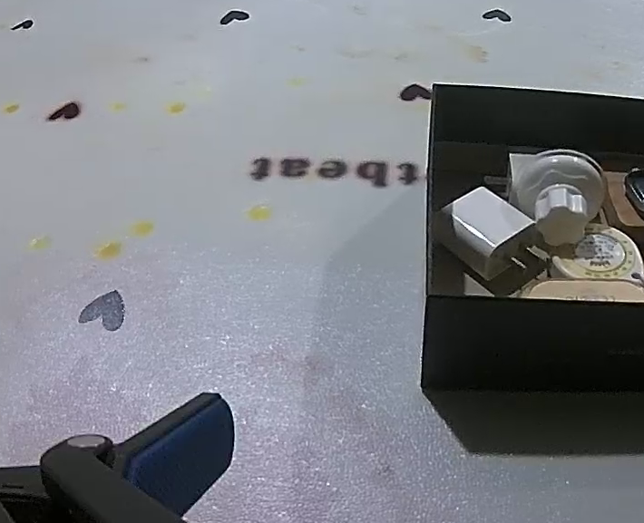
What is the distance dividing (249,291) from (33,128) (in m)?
0.27

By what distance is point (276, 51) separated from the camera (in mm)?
577

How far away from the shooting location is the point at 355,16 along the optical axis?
61.9cm

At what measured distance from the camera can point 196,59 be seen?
1.890 ft

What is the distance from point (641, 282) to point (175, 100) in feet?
1.23

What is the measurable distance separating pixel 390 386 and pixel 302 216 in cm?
13.6

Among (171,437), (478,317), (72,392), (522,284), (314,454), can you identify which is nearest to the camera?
(171,437)

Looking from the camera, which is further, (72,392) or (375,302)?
(375,302)

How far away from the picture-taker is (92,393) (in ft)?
1.10

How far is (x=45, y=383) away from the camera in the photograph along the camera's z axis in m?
0.34

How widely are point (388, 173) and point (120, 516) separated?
385 mm

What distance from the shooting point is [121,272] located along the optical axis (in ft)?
1.31

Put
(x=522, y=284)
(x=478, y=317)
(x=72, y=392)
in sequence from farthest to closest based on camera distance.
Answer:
1. (x=522, y=284)
2. (x=72, y=392)
3. (x=478, y=317)

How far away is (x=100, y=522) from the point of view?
3.08 inches

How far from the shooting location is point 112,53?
0.60 meters

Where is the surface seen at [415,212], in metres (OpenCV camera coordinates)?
(0.058, -0.030, 0.418)

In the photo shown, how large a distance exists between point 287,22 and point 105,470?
58.4 cm

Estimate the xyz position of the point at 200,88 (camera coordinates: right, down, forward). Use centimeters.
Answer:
(-10.3, -13.9, 53.8)

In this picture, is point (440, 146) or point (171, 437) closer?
point (171, 437)

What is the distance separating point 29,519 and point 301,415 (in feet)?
0.78

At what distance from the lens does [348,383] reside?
0.33 metres

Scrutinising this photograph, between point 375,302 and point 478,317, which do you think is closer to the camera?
point 478,317

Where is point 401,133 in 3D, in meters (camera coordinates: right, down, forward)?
(0.056, -0.092, 0.478)
